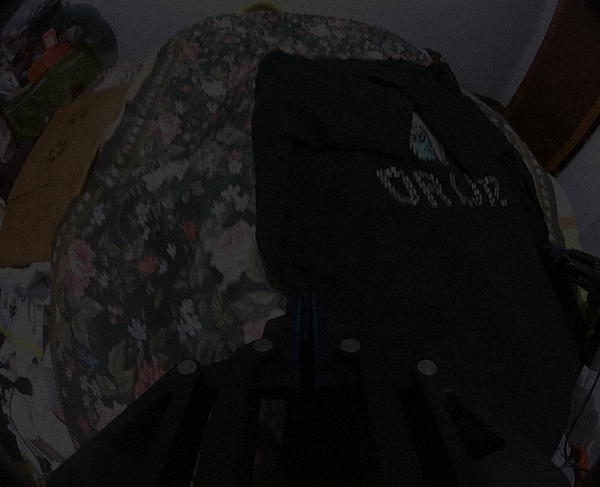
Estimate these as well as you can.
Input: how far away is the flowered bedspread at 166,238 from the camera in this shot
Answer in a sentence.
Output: Looking through the camera, the flowered bedspread at 166,238 is about 18.4 cm away.
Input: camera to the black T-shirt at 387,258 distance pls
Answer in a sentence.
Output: The black T-shirt at 387,258 is at a depth of 14.4 cm.
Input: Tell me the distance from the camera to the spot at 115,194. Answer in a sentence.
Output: The distance between the lens and the spot at 115,194 is 20.5 cm.
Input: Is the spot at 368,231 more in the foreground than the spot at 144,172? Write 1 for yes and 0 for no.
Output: 1
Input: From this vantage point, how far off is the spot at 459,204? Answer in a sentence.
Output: Looking through the camera, the spot at 459,204 is about 17.0 cm away.
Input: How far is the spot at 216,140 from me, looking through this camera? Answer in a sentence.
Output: The spot at 216,140 sits 21.3 cm from the camera.
